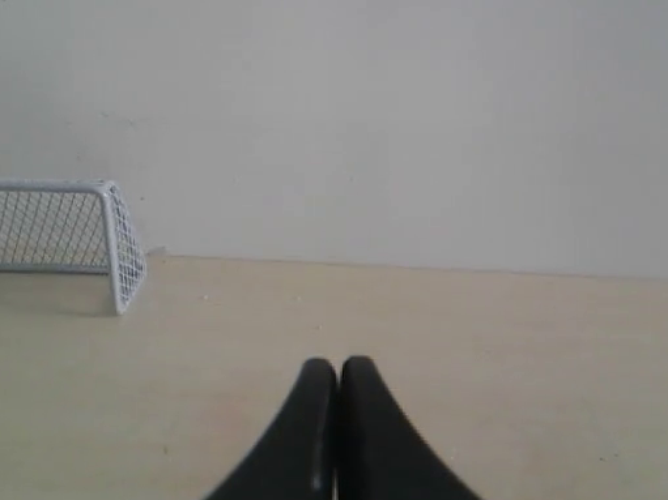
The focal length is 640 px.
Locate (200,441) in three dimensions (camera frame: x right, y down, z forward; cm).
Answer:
(-9.0, 13.0, 44.5)

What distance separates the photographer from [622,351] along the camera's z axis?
0.563 metres

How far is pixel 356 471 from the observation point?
8.3 centimetres

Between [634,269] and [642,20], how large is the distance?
0.258 metres

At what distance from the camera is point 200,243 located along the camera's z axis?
2.328 feet

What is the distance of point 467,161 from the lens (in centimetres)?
64.7

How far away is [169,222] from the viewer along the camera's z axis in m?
0.700

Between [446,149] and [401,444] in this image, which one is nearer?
[401,444]

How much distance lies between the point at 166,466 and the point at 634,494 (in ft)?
0.974

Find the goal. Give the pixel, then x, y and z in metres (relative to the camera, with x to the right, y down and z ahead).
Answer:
[41, 234], at (-0.300, -0.016, 0.670)

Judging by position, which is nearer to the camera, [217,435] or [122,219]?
[217,435]

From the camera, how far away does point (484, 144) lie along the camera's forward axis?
0.638 m

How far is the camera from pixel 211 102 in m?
0.637

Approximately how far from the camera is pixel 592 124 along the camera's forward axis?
2.041 feet

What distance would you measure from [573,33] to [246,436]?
1.483ft

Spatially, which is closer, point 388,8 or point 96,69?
point 388,8

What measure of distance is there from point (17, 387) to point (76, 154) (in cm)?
26.9

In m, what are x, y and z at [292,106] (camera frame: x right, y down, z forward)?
(-0.041, -0.142, 0.634)
